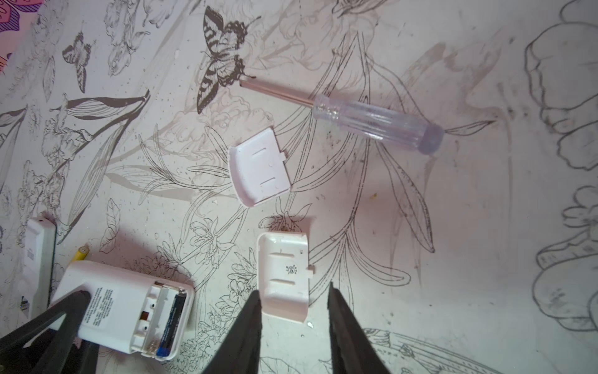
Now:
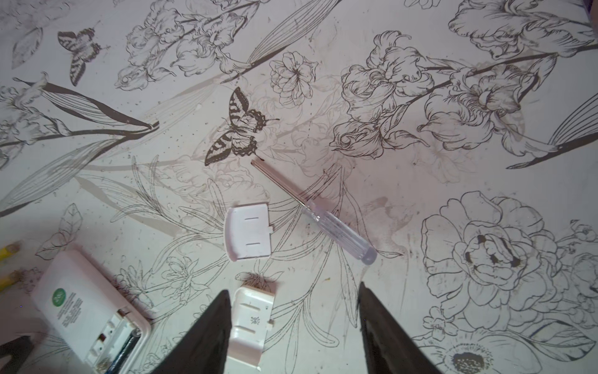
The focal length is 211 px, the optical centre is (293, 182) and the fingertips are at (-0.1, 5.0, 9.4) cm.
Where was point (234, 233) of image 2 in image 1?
[243, 176]
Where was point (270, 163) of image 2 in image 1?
[263, 76]
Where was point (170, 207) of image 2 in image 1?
[180, 172]
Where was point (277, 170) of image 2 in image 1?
[273, 81]
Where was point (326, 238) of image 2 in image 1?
[358, 141]
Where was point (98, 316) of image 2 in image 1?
[134, 296]
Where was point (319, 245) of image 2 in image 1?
[350, 155]
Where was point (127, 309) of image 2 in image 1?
[163, 281]
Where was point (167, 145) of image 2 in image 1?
[161, 109]
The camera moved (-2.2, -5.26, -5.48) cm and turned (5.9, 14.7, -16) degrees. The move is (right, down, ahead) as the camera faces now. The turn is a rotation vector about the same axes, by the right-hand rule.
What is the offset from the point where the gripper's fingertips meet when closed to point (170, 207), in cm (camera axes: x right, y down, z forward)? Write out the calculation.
In image 1: (180, 172)
Lens distortion: small
Corrected for the turn = (180, 172) rotated by (-5.9, -14.7, 16) degrees = (105, 149)
Disparity in x = 105 - 170 = -65 px
Pixels from centre = 105 - 293 = -188 px
Depth = (focal length · move right - pixels from centre · move ahead) / disparity = (211 · (-2.2) - (-188) · (-5.48)) / (-65) = (-464.2 - 1030.24) / (-65) = -1494.44 / (-65) = 23.0 cm
Right of the camera = (x - centre x) · depth / focal length = (170 - 293) · 23.0 / 211 = -13.4 cm
Down from the camera = (y - centre y) · depth / focal length = (207 - 182) · 23.0 / 211 = 2.7 cm
Offset = (right, down, depth) - fingertips = (-13.4, 2.7, 23.0) - (-0.1, 5.0, 9.4) = (-13.3, -2.3, 13.6) cm
Would the fingertips close on that exact spot? no
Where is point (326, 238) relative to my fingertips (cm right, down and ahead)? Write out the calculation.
In image 1: (358, 141)
Lens distortion: small, but non-square pixels can throw off triangulation
Estimated depth ≈ 20.1 cm
Right of the camera ≈ 3.1 cm
Down from the camera ≈ 5.0 cm
Offset = (right, down, depth) - fingertips = (3.1, 5.0, 20.1) - (-0.1, 5.0, 9.4) = (3.2, 0.0, 10.7) cm
Would the fingertips close on that exact spot? no
